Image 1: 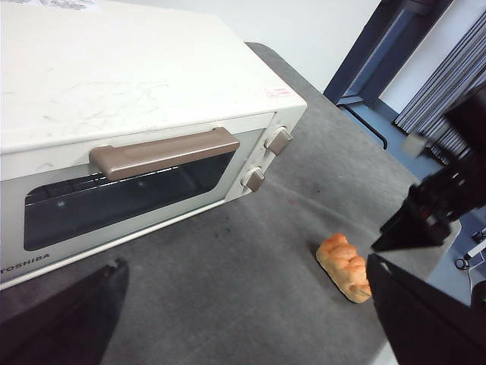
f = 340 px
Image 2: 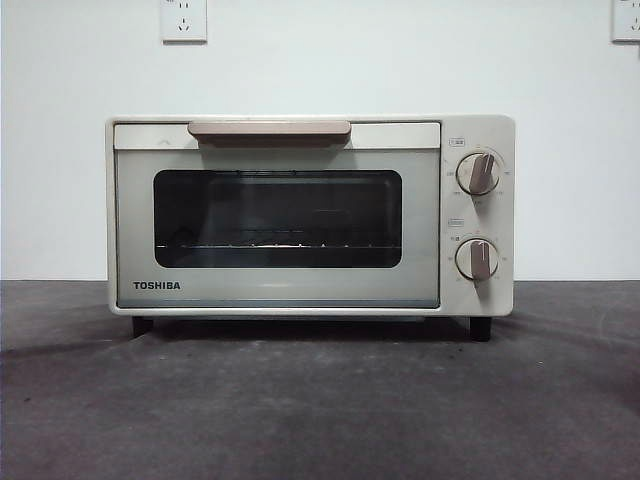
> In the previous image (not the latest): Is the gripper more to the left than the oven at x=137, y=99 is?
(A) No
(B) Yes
A
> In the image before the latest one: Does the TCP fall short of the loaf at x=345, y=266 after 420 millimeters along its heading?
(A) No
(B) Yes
A
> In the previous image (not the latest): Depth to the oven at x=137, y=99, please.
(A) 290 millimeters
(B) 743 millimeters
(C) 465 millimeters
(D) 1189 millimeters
A
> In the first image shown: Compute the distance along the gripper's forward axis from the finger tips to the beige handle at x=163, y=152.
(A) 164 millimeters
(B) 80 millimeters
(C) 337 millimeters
A
